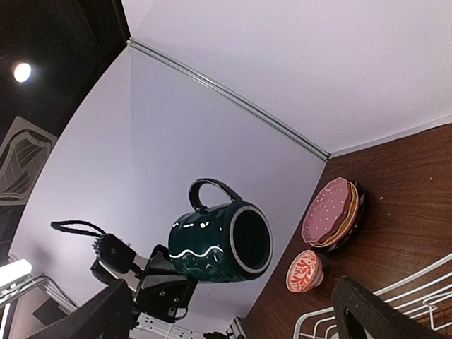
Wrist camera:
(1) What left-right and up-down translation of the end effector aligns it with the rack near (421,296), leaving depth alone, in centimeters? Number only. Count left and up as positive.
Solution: -30.5, -20.5
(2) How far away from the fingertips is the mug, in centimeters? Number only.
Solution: 11.4
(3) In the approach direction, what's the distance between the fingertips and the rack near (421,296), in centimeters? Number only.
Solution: 9.3
